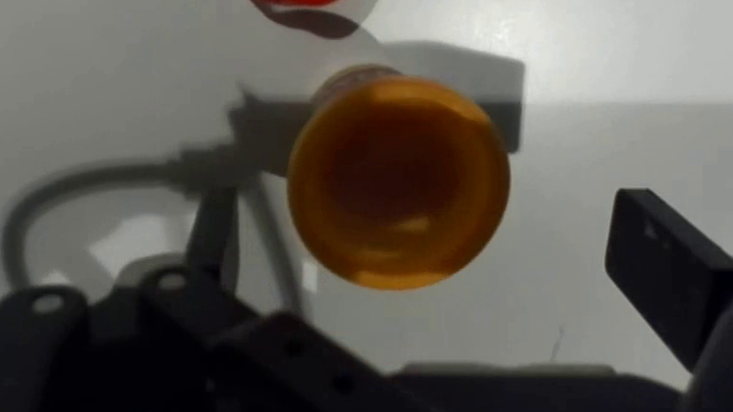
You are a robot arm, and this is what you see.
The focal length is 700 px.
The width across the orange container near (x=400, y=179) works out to 5 centimetres.
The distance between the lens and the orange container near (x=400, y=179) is 17 centimetres.
